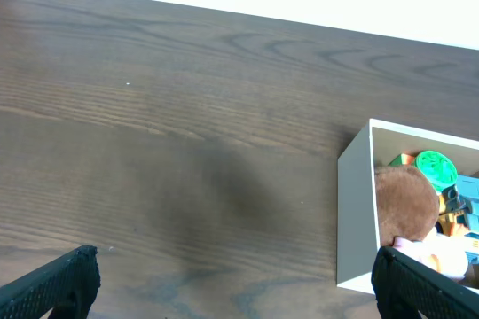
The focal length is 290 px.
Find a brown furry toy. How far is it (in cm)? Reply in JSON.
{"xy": [405, 195], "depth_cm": 31.3}
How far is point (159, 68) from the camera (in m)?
0.512
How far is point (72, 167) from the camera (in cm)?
39.6
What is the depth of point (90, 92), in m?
0.469
